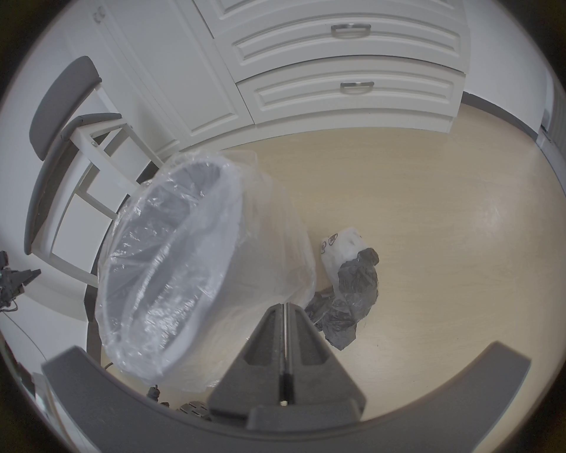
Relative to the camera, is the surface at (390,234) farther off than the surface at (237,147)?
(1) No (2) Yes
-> 1
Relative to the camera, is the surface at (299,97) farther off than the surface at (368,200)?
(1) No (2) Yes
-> 2
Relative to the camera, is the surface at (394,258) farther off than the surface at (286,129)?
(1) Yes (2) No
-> 2
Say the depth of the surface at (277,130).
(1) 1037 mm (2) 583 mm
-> 2
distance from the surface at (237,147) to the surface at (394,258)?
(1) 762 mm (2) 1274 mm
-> 1
